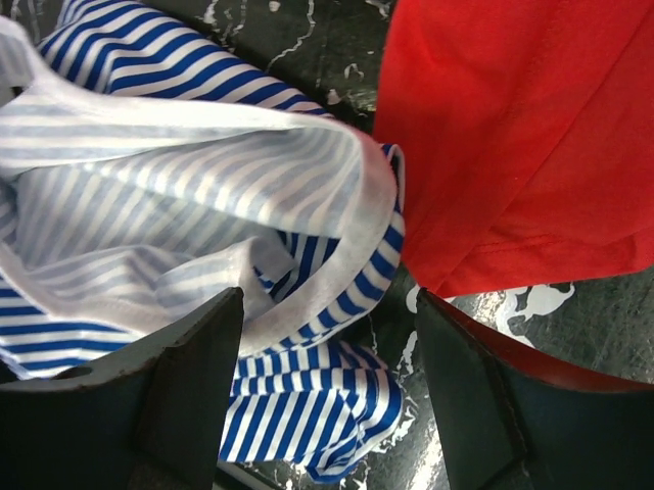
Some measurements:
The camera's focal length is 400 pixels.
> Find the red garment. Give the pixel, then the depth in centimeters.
(x=521, y=134), 13.5 cm
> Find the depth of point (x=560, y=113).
Approximately 12.6 cm.
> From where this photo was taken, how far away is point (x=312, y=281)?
Approximately 13.8 cm.
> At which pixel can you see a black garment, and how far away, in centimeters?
Not found.
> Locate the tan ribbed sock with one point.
No tan ribbed sock in this image.
